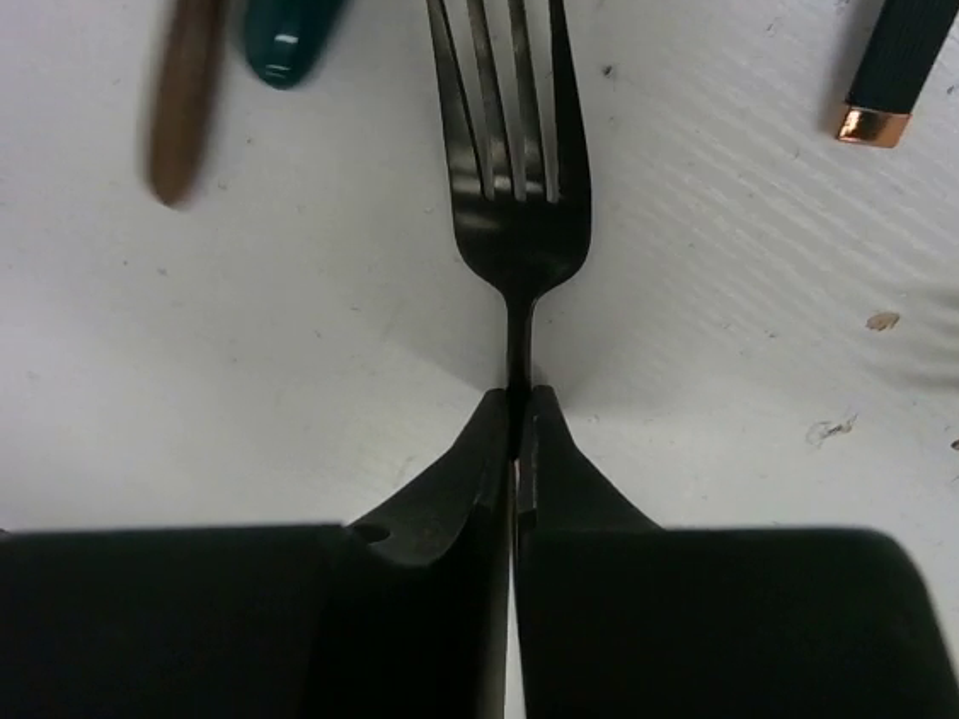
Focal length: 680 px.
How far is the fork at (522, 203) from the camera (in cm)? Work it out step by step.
True size ≈ 2.5 cm
Edge pixels: (454, 212), (591, 195)
Size in the image = √((591 - 454)² + (212 - 195)²) = 138 px
Distance from the camera = focal length · true size / size in the image = 680 · 2.5 / 138 = 12.3 cm
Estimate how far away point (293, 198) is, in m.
0.136
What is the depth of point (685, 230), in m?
0.127
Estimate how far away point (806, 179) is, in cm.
11.9
